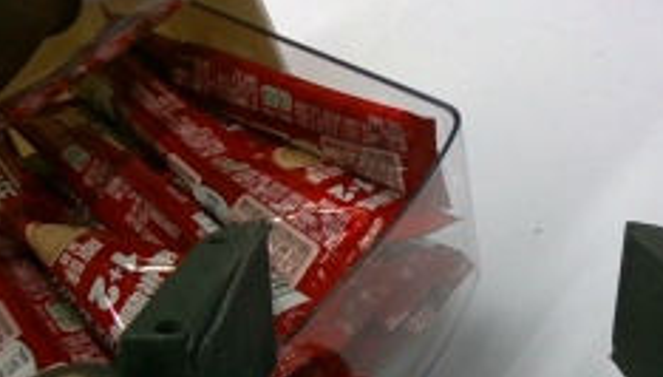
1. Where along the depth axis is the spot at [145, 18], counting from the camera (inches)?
Approximately 5.6 inches.
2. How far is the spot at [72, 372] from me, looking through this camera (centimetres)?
Approximately 6.9 centimetres.
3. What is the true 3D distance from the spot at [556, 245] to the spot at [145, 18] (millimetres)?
Approximately 134 millimetres.
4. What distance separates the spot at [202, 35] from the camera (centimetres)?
Approximately 18.8 centimetres.
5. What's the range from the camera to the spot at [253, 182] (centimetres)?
Approximately 14.6 centimetres.
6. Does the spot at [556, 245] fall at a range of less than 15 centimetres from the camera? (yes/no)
No.
